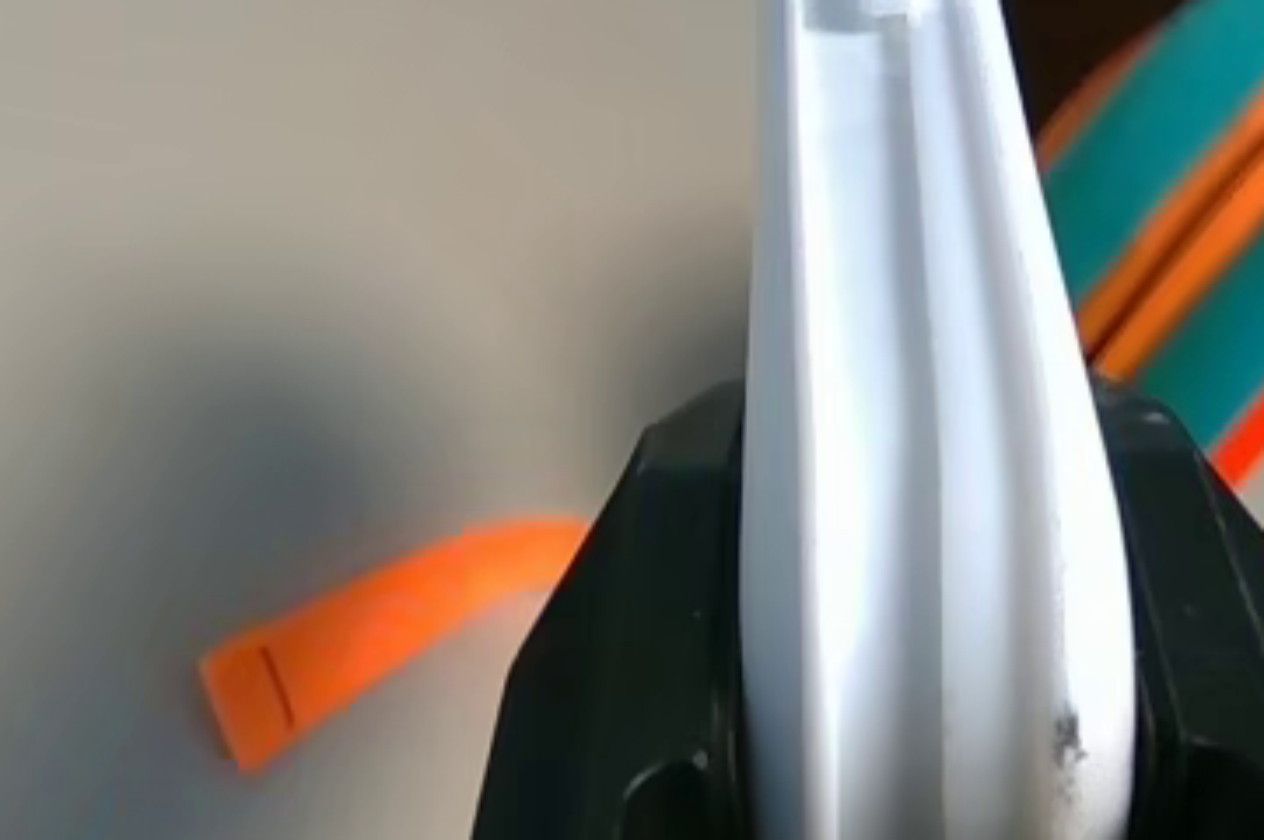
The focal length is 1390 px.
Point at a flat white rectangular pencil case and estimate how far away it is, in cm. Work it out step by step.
Pixel: (905, 404)
Edges: (748, 397), (1087, 378)
Span in pixels = sqrt((1087 - 748)^2 + (397 - 378)^2) = 340 px
Physical span: about 2.3 cm
Depth = focal length * physical span / span in pixels = 1390 * 2.3 / 340 = 9.4 cm
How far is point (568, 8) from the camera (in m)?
0.533
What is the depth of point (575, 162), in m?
0.467
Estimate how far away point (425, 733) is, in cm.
28.8
